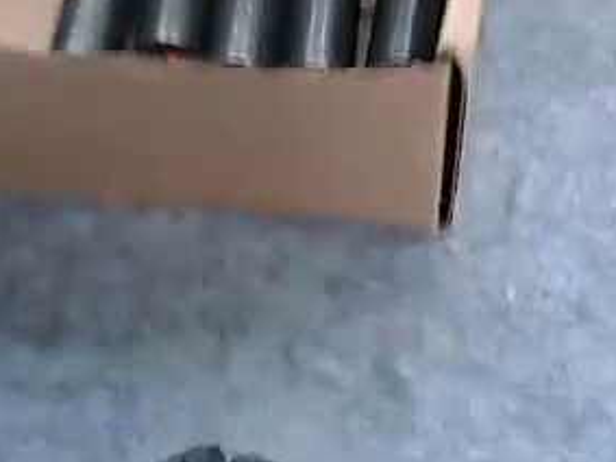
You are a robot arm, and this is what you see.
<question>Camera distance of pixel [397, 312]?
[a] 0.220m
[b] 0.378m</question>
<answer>[a]</answer>
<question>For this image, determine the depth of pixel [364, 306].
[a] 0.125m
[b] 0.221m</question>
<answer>[b]</answer>
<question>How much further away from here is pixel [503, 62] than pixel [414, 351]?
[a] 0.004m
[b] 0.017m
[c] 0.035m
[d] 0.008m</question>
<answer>[c]</answer>
